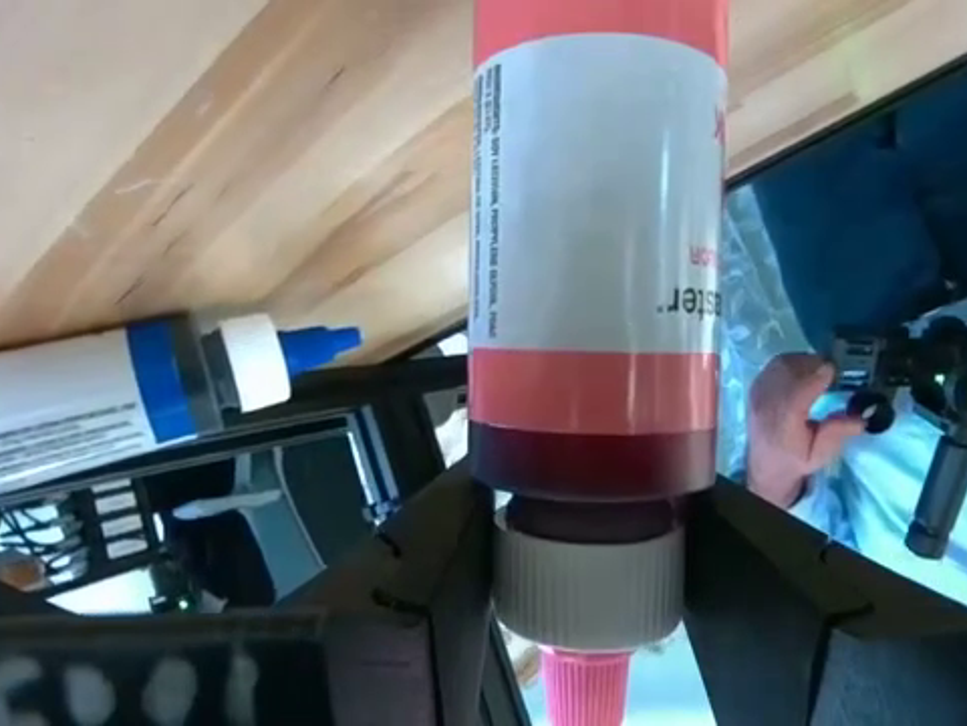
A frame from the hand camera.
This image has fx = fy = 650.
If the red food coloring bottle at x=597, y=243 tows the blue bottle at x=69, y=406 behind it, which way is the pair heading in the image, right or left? Right.
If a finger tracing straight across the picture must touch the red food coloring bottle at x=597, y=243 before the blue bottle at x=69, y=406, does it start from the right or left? Right.
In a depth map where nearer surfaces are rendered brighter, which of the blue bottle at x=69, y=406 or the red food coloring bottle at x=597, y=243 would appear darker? The blue bottle.
